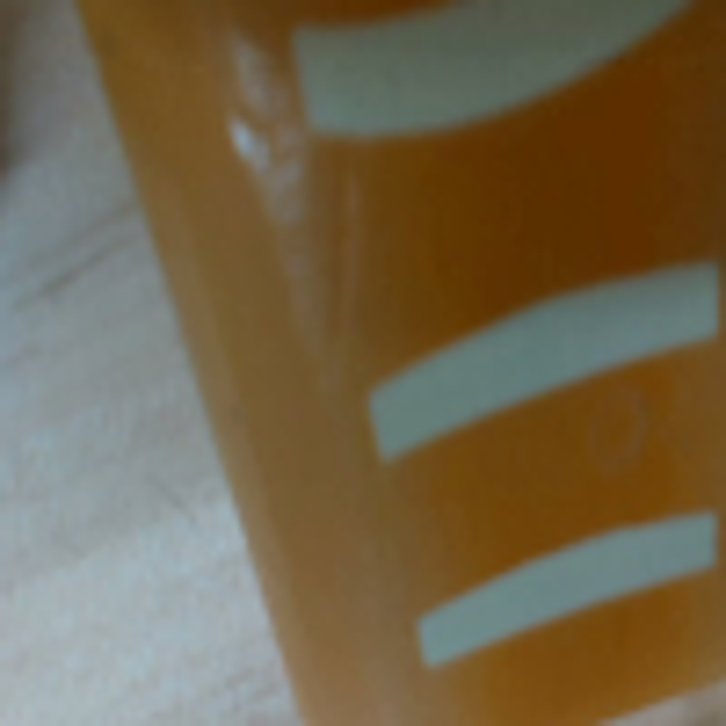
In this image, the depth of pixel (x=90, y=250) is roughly 78 millimetres.
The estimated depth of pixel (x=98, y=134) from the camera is 74 millimetres.
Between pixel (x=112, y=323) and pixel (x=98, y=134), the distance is 14 millimetres.
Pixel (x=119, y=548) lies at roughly 93 millimetres from the camera.
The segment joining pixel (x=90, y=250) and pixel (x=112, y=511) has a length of 23 millimetres.
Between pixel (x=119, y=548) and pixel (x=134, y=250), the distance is 27 millimetres.
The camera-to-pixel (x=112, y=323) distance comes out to 81 millimetres.
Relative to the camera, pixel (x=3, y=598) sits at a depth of 95 millimetres.
